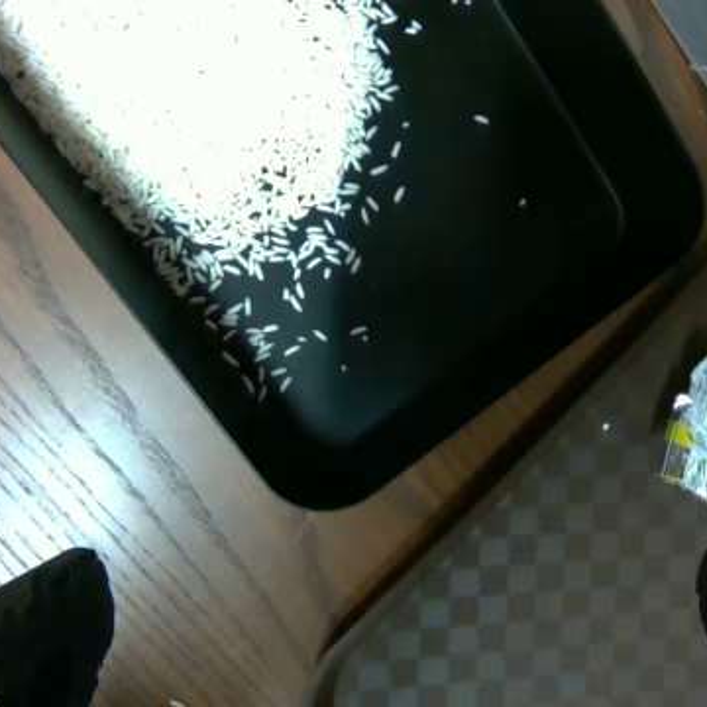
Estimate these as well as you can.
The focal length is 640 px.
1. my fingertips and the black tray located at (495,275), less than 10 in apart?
Yes
